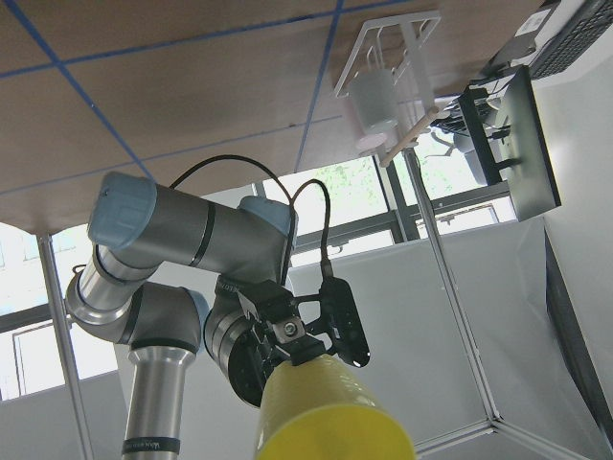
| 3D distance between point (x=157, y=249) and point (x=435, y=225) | 111.4 centimeters |
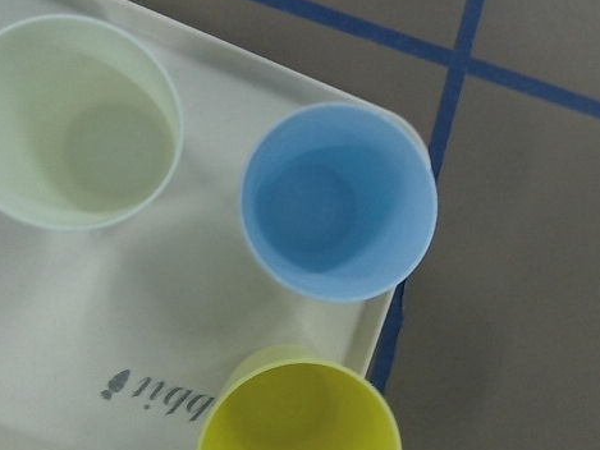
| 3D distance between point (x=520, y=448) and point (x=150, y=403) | 19.6 centimeters |
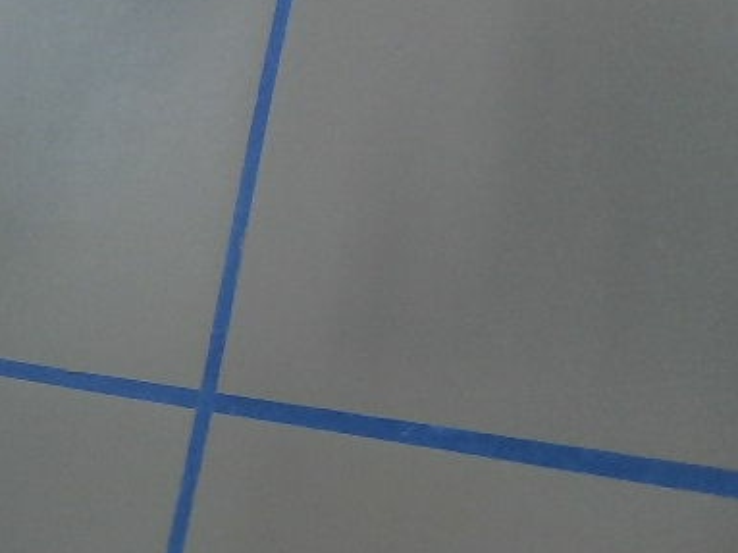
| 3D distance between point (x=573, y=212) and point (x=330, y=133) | 13.1 centimeters |
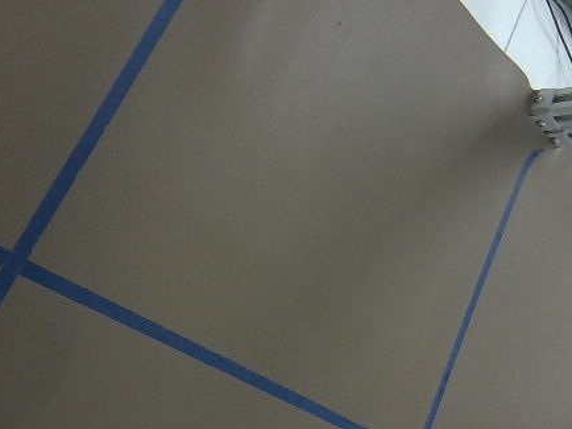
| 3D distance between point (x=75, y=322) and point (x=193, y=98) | 16.9 centimeters |
